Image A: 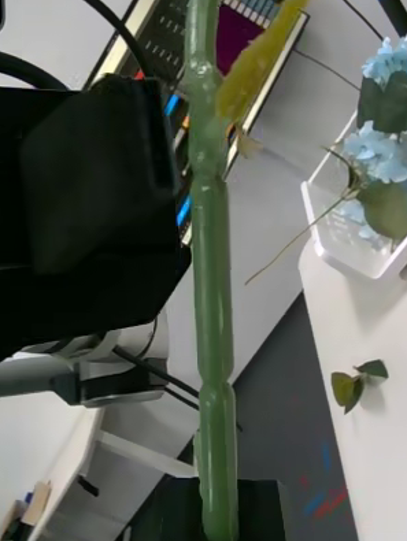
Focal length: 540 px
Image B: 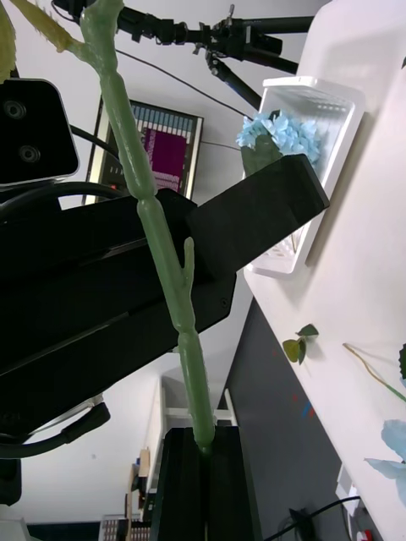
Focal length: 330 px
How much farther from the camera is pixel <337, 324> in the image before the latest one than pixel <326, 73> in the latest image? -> 0.5 ft
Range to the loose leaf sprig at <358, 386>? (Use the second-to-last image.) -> 2.4 ft
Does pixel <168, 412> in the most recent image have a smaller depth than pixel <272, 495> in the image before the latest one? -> No
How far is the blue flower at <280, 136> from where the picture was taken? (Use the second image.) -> 2.1 ft
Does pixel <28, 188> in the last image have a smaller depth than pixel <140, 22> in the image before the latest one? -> Yes
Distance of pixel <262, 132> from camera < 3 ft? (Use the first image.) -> No
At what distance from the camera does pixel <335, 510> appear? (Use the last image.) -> 5.3 ft
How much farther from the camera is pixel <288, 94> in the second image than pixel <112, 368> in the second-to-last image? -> 0.7 ft
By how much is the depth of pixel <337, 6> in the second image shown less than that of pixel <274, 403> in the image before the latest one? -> 6.6 ft
